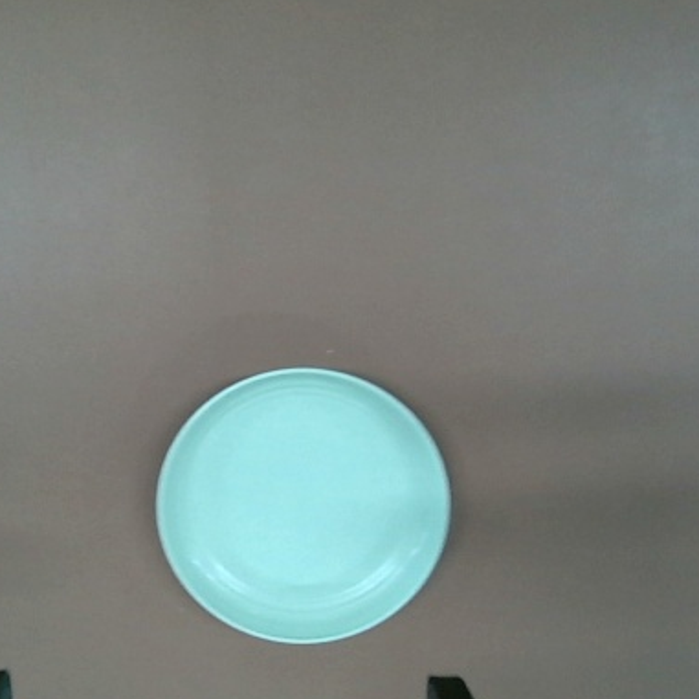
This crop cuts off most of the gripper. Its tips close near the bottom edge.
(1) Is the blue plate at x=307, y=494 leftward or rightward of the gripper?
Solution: right
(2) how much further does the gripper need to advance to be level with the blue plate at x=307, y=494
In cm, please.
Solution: 34.0
